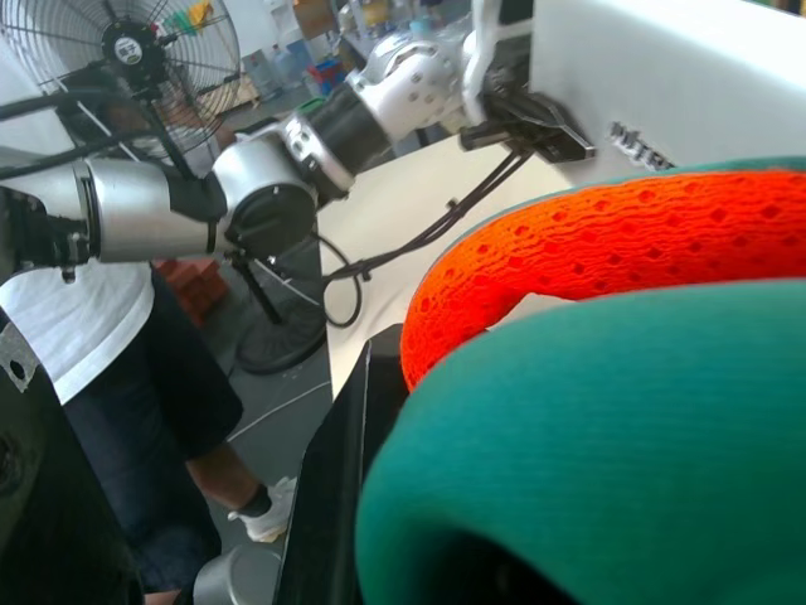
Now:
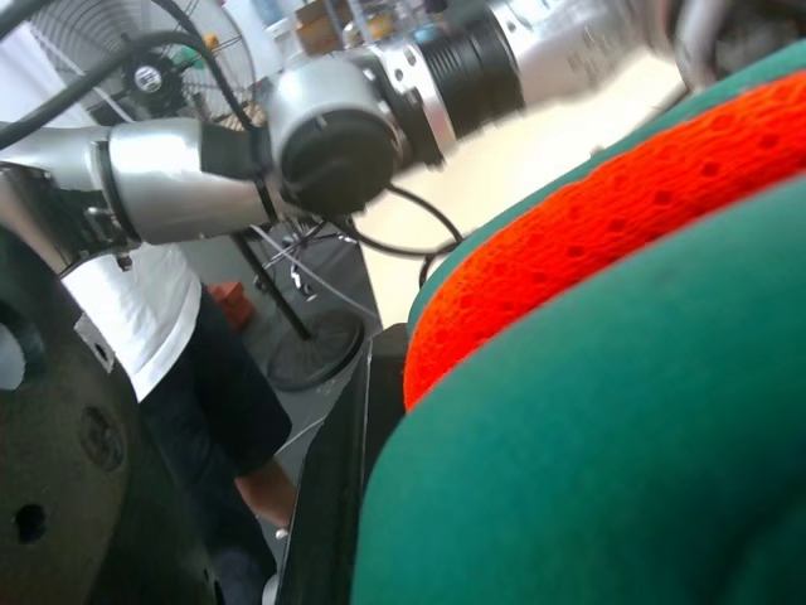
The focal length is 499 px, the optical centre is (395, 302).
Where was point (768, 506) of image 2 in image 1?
on the gripper
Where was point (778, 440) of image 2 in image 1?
on the gripper
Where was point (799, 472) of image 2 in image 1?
on the gripper
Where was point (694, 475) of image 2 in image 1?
on the gripper
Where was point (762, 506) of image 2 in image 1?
on the gripper
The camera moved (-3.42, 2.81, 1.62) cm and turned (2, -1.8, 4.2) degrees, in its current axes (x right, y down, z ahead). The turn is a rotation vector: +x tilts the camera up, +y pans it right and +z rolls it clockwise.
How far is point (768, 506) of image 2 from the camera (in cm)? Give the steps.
Same point in image 1: it moves with the camera, so can't triangulate
Depth ≈ 4.7 cm
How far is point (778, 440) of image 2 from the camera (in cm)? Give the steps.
Same point in image 1: it moves with the camera, so can't triangulate
Depth ≈ 4.4 cm
